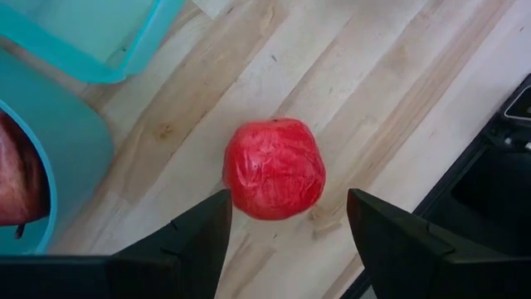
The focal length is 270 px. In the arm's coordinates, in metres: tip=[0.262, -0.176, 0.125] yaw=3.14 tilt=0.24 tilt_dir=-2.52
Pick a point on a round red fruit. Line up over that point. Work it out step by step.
Round red fruit: at (274, 169)
Going straight down, the gripper lands at: (264, 160)
Error right in the image ≈ 0.007 m
Error up in the image ≈ -0.006 m
Image right, in the arm's axes = (cos(yaw), sin(yaw)) = (cos(3.14), sin(3.14)) = (-1.000, 0.002)
Image up, in the arm's axes = (-sin(yaw), cos(yaw)) = (-0.002, -1.000)
Move = error right × image right + error up × image up = 0.007 × (-1.000, 0.002) + (-0.006) × (-0.002, -1.000) = (-0.007, 0.006) m
New position = tip + move = (0.262, -0.176) + (-0.007, 0.006) = (0.255, -0.170) m
Length of the move = √((-0.007)² + 0.006²) = 0.009 m
Lined up before the move (within 0.02 m)? 0.009 < 0.02, so yes
